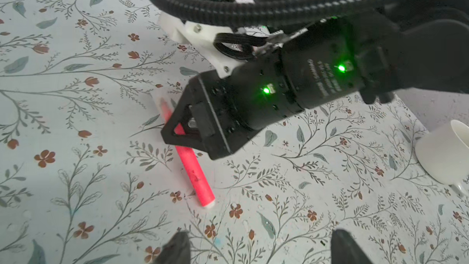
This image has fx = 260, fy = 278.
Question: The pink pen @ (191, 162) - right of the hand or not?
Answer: no

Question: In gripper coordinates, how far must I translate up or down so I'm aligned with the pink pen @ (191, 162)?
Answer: 99 millimetres down

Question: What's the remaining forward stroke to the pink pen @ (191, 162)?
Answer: 161 millimetres

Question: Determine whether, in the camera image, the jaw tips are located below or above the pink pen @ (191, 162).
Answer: below

